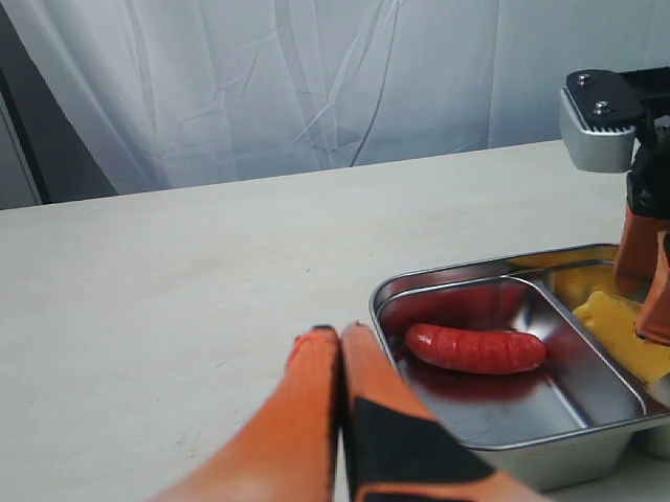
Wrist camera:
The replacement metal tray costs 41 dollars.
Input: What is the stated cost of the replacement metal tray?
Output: The replacement metal tray costs 41 dollars.
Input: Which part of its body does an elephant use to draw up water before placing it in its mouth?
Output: An elephant uses its trunk to draw up water.
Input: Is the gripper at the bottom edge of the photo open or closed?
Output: It is closed.
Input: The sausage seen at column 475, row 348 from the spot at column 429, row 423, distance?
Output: 0.290 m
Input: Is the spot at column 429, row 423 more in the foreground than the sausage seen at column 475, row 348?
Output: yes
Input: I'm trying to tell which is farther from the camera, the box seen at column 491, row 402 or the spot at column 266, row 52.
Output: the spot at column 266, row 52
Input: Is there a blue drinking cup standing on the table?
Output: No, there is not.
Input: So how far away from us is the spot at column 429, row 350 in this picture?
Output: 0.357 m
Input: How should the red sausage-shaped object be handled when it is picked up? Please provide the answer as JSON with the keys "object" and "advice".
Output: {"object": "red sausage-shaped object", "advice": "Grasp it gently around the middle, across its narrow side, and lift it clear of the tray's rim."}
